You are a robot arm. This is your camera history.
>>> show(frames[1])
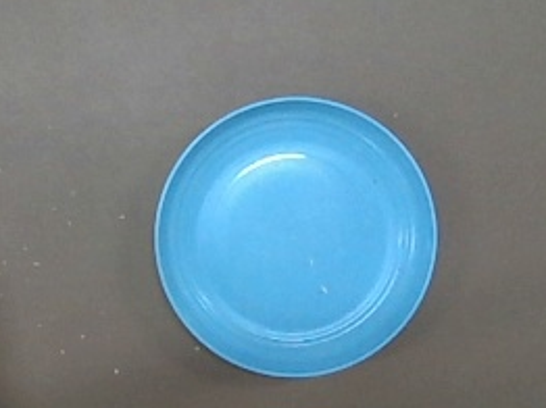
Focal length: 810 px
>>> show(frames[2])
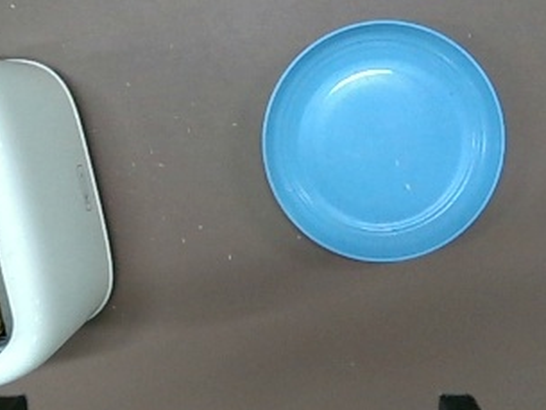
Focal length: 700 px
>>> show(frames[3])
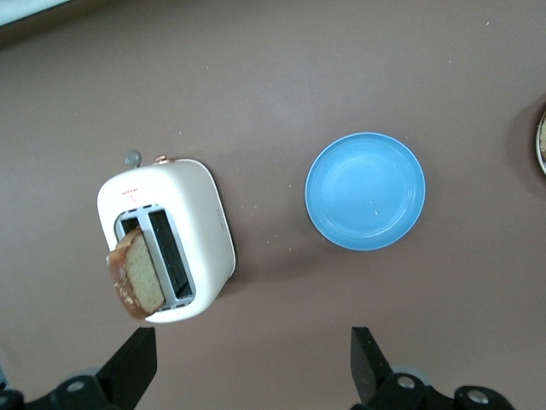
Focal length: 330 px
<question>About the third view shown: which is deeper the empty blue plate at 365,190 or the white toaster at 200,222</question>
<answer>the empty blue plate</answer>
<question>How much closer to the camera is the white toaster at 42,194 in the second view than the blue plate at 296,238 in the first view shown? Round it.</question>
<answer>0.11 metres</answer>
